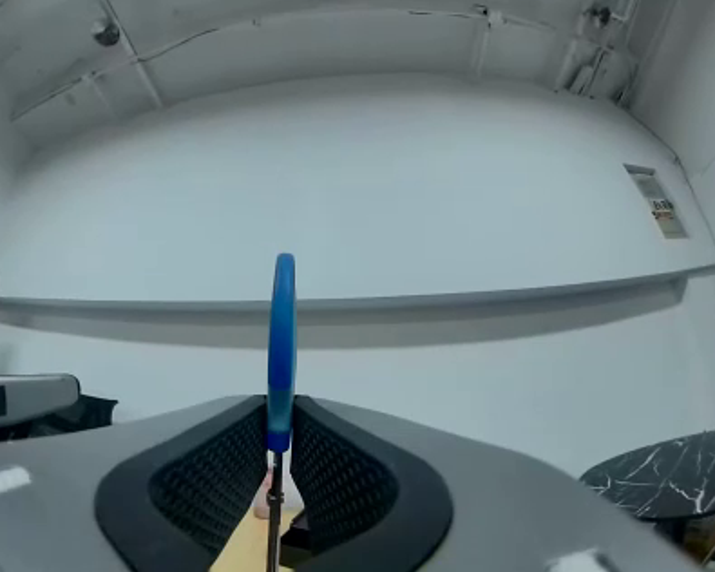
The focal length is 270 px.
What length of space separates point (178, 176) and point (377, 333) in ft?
4.187

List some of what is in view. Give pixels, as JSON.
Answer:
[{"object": "scissors", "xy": [279, 337]}]

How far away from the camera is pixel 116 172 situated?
1195 mm

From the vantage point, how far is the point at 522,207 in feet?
3.843

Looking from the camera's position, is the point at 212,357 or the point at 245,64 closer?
the point at 212,357

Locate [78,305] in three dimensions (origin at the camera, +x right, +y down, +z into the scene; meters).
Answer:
(-1.349, 0.122, 0.907)

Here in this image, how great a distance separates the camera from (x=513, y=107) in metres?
1.514

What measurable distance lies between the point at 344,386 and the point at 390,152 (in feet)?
3.482

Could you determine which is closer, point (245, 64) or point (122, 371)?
point (122, 371)

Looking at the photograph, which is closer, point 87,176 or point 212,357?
point 212,357

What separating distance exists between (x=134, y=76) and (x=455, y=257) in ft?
7.611

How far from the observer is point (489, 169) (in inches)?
49.45

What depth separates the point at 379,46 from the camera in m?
1.437

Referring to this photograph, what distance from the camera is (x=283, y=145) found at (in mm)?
1266

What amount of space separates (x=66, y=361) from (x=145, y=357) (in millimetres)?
546

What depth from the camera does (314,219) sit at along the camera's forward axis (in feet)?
3.551

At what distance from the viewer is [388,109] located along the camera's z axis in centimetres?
142.0

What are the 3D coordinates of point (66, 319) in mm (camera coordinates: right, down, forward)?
(-1546, 220, 952)
